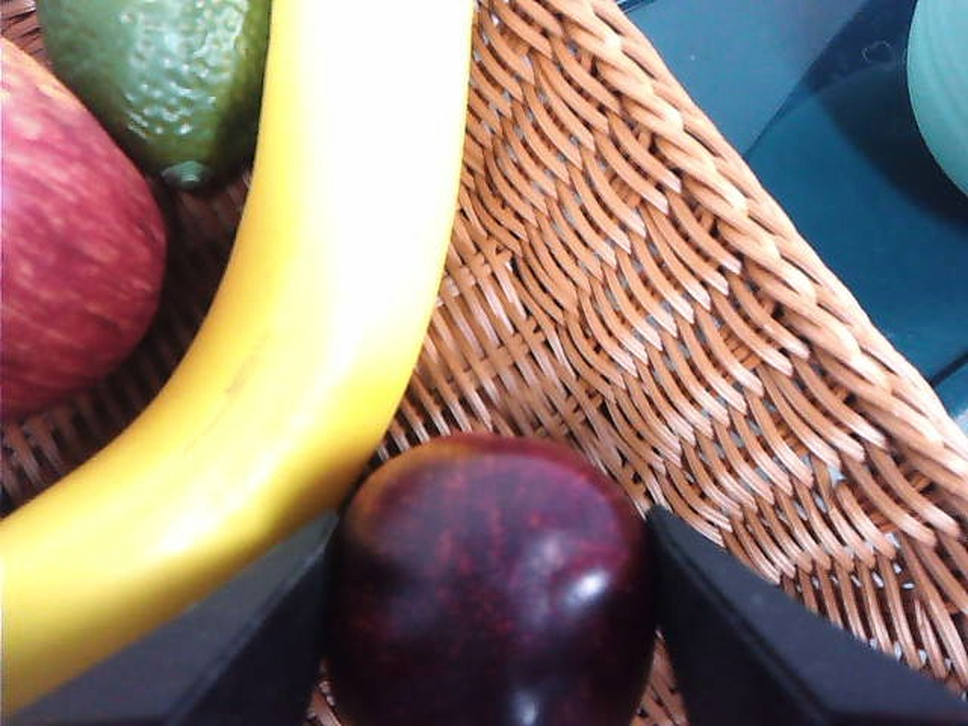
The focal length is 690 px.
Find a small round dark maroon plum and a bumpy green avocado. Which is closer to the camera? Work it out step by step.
Small round dark maroon plum: at (492, 581), depth ~ 9.7 cm
Bumpy green avocado: at (159, 77), depth ~ 13.8 cm
Compare the depths: 9.7 < 13.8
Answer: small round dark maroon plum
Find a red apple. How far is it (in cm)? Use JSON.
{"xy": [68, 250], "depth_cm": 11.9}
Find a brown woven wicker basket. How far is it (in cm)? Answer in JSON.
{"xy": [711, 348], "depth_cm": 14.2}
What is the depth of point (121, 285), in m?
0.13
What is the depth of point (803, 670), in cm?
7.3
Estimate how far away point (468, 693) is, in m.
0.09
